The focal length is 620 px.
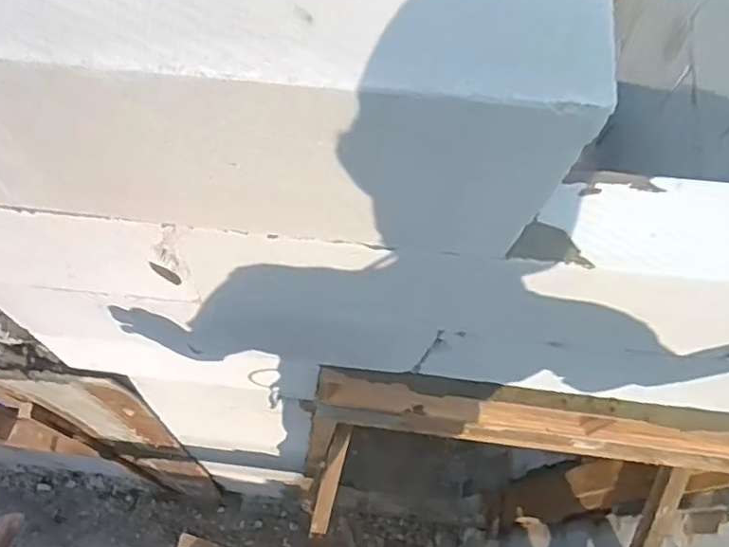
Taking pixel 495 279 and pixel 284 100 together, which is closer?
pixel 284 100

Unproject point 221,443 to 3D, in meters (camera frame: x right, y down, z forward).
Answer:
(-0.454, 0.533, 1.845)

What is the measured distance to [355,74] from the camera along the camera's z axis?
39.1 cm

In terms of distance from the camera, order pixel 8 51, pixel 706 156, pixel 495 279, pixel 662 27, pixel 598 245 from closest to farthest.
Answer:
pixel 8 51, pixel 598 245, pixel 495 279, pixel 706 156, pixel 662 27

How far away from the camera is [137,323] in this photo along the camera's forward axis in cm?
83.2

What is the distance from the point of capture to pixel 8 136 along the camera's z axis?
46.6cm

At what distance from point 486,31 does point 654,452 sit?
1.060 m

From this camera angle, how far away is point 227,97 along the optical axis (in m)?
0.393

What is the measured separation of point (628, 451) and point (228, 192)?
1.042 metres

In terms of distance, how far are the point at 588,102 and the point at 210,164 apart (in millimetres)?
252

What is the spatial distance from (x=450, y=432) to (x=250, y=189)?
0.846m

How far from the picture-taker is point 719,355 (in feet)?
2.516

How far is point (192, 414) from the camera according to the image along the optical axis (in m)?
1.832

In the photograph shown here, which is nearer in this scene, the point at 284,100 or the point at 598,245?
the point at 284,100

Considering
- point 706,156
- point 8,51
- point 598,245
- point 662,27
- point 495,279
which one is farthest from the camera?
point 662,27

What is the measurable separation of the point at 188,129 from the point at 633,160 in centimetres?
208.6

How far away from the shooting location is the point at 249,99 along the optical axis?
396mm

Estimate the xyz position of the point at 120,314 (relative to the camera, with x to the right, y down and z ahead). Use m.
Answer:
(-0.342, 0.056, 0.817)

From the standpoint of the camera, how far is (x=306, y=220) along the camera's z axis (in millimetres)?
541

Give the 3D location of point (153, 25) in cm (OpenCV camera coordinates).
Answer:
(-13.4, -15.4, 38.8)

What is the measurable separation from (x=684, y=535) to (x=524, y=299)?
48.68 inches

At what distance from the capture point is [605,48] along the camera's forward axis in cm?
40.8

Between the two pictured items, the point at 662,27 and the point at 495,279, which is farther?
the point at 662,27
